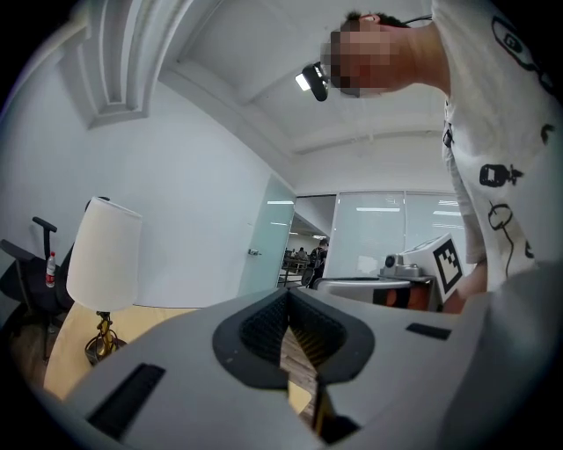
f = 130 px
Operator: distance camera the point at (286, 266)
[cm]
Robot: About 330 cm from the camera.
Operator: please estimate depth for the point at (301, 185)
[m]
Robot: 2.78 m, roughly.
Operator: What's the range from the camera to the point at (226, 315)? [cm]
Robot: It's about 7 cm away.
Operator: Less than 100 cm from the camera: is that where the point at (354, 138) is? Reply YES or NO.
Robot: NO
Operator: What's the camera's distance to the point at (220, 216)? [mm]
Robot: Depth: 1598 mm.
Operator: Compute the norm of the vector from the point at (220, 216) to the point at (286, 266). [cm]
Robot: The distance is about 226 cm.
